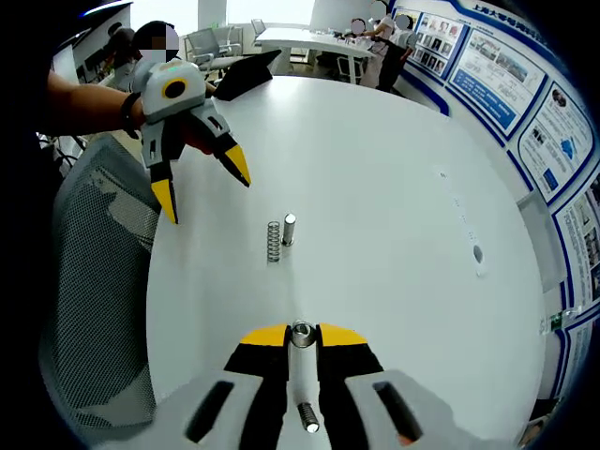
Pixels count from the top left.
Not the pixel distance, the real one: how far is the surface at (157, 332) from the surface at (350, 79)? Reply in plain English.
The distance of the surface at (157, 332) from the surface at (350, 79) is about 252.0 centimetres.

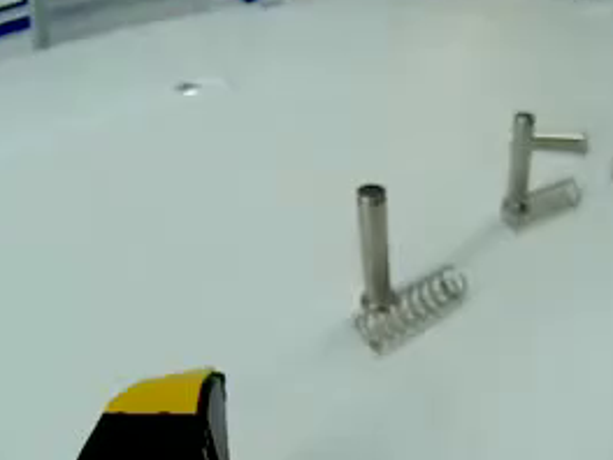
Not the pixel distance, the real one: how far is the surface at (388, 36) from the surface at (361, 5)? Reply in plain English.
The distance of the surface at (388, 36) from the surface at (361, 5) is about 32.4 centimetres.

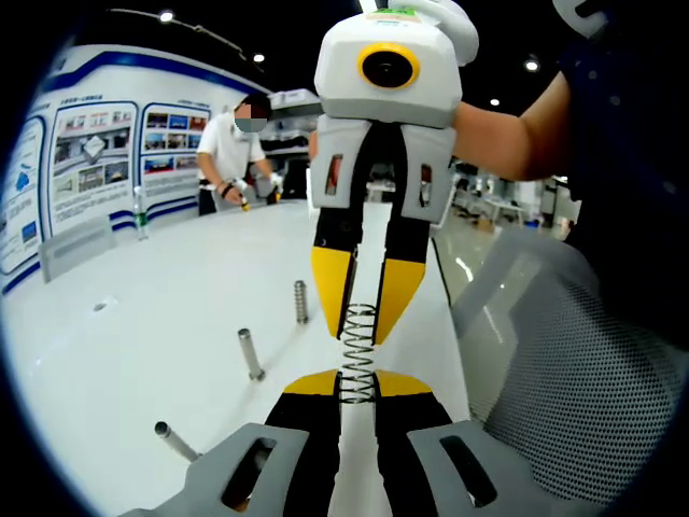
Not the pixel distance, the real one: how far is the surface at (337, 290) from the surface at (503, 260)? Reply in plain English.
The distance of the surface at (337, 290) from the surface at (503, 260) is about 26.6 centimetres.

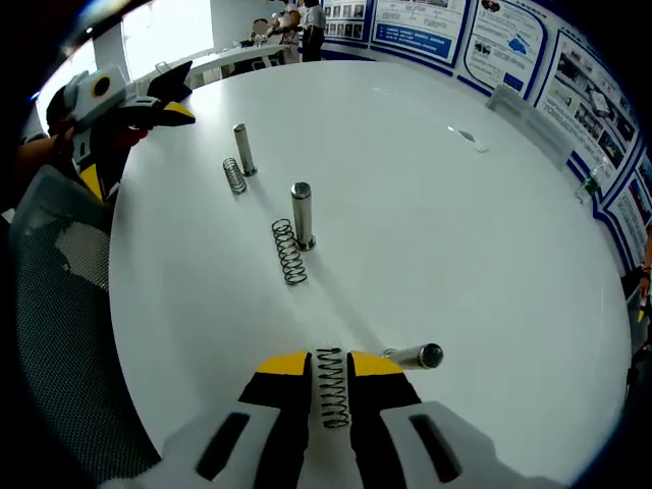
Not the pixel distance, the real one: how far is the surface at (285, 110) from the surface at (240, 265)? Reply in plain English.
The distance of the surface at (285, 110) from the surface at (240, 265) is about 28.2 centimetres.

